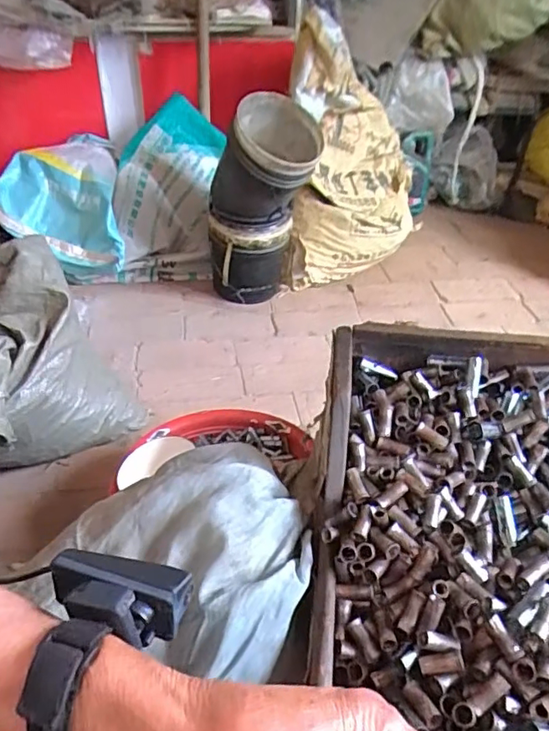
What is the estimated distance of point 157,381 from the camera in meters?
1.28

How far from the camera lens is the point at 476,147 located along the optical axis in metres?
2.12

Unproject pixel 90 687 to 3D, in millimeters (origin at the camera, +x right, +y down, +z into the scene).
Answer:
(-79, 139, 233)

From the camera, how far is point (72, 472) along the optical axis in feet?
3.45

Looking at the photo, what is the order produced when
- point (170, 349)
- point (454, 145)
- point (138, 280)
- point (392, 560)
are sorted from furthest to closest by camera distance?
point (454, 145) > point (138, 280) > point (170, 349) > point (392, 560)

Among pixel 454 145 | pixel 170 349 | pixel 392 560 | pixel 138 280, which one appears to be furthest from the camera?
pixel 454 145

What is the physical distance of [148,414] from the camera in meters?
1.16

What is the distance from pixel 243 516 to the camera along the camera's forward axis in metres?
0.38

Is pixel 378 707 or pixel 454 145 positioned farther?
pixel 454 145

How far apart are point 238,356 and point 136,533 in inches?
38.60

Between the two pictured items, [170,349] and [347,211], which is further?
[347,211]

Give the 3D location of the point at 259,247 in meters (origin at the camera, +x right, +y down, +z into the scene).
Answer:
(-0.039, -0.309, 1.443)

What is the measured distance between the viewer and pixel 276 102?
1.31 meters

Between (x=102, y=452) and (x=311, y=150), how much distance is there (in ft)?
3.06

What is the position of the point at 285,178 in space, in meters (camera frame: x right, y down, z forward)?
(0.025, -0.428, 1.269)

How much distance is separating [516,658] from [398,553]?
0.294ft

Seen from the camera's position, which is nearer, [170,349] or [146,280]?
[170,349]

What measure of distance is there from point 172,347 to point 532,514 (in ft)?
3.76

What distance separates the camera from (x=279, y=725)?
212 mm

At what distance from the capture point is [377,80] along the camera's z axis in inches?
76.43

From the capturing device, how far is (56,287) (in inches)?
35.12

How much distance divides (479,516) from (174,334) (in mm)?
1163

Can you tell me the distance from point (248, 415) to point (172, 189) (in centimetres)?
88.8
